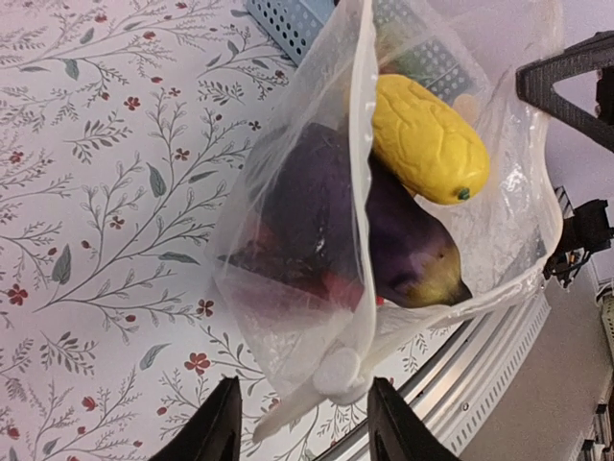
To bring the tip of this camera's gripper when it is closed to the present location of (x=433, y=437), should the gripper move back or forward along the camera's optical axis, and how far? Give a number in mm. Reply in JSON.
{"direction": "back", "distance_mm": 33}

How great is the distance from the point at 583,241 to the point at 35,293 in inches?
29.42

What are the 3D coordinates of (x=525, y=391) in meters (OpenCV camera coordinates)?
(0.336, 0.250, 0.375)

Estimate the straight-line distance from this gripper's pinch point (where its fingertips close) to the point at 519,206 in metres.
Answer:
0.115

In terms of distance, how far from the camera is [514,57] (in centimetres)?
12.2

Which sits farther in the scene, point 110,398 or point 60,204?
point 60,204

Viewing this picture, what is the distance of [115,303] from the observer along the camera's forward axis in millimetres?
225

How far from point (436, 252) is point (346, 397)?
0.082 meters

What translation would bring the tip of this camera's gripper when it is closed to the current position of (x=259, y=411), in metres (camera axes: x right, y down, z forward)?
(-0.038, 0.103, 0.149)

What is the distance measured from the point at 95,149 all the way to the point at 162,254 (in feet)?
0.389

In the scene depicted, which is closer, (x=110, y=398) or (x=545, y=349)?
(x=110, y=398)

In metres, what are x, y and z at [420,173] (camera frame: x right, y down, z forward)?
(0.054, -0.025, 0.144)

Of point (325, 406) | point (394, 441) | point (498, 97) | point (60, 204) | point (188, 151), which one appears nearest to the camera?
point (394, 441)

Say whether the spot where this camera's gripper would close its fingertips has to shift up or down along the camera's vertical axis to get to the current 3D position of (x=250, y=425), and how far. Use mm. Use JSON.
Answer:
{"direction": "down", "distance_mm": 114}

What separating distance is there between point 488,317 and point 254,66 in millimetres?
436

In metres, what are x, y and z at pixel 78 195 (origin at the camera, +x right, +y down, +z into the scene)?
(-0.194, -0.027, 0.235)

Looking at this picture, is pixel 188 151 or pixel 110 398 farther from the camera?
pixel 188 151

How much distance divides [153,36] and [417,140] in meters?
0.335

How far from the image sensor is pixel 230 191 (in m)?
0.284

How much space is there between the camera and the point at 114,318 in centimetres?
22.2

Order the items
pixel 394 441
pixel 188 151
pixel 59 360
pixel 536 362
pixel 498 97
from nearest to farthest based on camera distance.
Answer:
pixel 394 441, pixel 498 97, pixel 59 360, pixel 188 151, pixel 536 362

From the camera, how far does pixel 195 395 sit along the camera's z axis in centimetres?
22.8

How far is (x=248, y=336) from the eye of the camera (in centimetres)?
24.8

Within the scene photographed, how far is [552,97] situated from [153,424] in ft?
1.079

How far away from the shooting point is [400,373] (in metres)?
0.304

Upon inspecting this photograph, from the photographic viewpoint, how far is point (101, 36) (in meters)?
0.283

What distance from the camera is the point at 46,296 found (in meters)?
0.202
